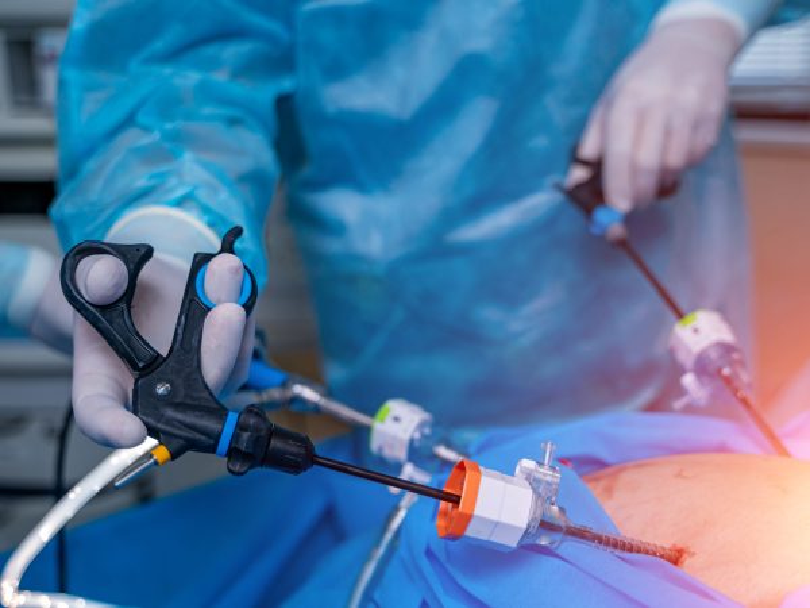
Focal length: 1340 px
If I drew a straight line from the long black shaft at (722, 373) to the laparoscopic instrument at (185, 384), how long would it be?
Answer:
They're about 38.3 cm apart.
If I drew a straight line from the scissor-style grip handle at (184, 378) to the white latex glove at (660, 110), how long would it be?
Answer:
They're about 46.6 cm apart.
If I drew a straight line from the second laparoscopic instrument at (690, 328) to the spot at (448, 162), how long would it be?
Answer:
They're about 25.3 cm apart.
If I drew a straight line from the spot at (209, 12) to the spot at (609, 223), how long would it be?
Answer:
They're about 34.1 cm apart.
Are the camera and the long black shaft at (722, 373) separated by more than 200 cm? (yes/no)
Answer:
no
Tell me how far into the scene the second laparoscopic instrument at (690, 328) sits, measured from the camera.
Answer:
Around 93.8 cm.
What is the depth value of the scissor-style grip handle at (184, 378)?
Answer:
About 74.2 cm.
